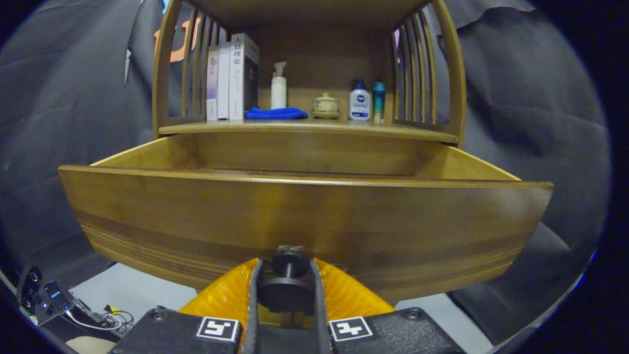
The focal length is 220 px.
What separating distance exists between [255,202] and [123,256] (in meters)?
0.19

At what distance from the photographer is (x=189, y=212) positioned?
0.431ft

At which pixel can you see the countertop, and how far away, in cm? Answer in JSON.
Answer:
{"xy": [305, 128], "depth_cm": 31.0}

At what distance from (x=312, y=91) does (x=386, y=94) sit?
0.756 feet

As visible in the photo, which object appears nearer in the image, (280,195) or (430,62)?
(280,195)

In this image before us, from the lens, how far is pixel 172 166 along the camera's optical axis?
1.073 ft

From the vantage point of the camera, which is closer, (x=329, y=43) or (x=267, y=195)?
(x=267, y=195)

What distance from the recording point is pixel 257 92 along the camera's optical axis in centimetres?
59.8

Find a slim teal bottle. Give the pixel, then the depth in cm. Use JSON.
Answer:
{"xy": [378, 102], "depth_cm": 60.6}

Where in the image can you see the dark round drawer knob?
(287,277)

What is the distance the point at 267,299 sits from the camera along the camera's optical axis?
9.8 cm

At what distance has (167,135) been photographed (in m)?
0.32

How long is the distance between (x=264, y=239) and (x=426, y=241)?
0.392ft

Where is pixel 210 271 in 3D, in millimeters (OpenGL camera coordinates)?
(-85, -92, -152)

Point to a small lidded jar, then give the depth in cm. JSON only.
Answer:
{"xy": [325, 106], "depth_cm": 55.5}

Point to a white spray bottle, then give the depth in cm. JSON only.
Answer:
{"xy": [278, 87], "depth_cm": 56.1}

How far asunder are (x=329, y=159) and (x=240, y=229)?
30.0 cm

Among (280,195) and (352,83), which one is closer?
(280,195)

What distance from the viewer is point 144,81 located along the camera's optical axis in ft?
2.55

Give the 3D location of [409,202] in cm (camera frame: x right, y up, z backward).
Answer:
(6.2, -1.8, -13.0)

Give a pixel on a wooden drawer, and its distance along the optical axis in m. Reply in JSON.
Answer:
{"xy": [305, 212], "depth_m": 0.131}

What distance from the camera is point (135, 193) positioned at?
0.12 meters

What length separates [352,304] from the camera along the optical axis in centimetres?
8.2
